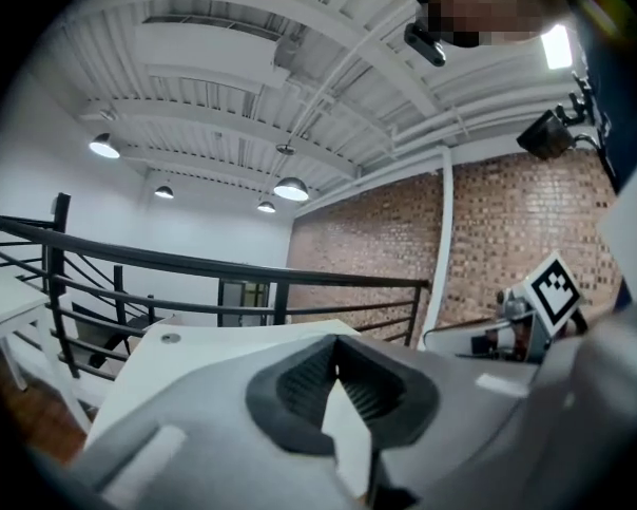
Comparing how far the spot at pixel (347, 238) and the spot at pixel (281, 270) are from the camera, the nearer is the spot at pixel (281, 270).
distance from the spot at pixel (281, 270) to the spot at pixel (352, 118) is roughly 7.1 ft
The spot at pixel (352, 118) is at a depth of 5.5 ft.
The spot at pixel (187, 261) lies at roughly 2.0 ft from the camera.
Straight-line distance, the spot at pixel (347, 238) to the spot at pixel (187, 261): 8.5 ft.
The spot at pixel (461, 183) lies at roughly 4.1 ft from the camera.
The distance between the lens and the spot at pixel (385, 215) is 7.2 ft.
